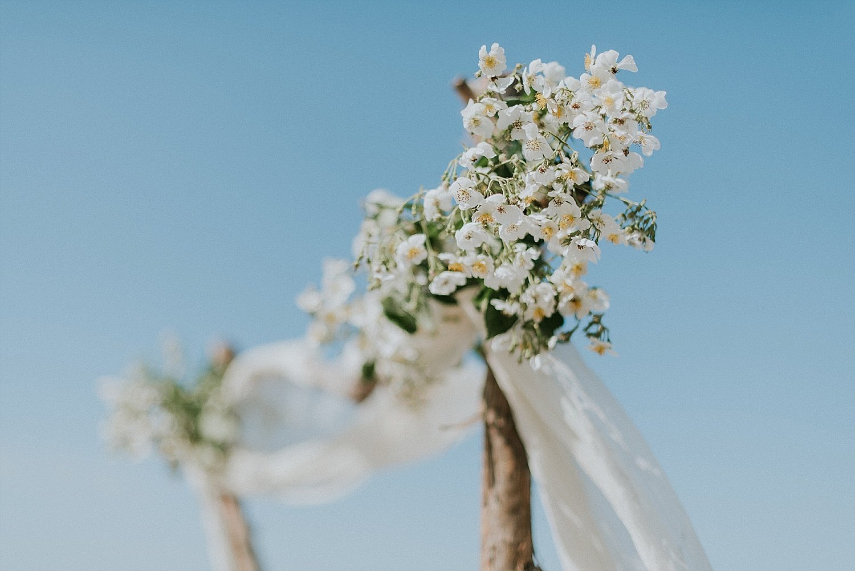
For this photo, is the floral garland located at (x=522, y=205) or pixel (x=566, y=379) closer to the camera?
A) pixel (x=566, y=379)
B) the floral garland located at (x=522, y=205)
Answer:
B)
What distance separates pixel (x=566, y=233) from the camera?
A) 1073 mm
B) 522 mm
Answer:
A)
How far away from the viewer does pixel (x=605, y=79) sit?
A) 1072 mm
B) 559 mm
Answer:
A)
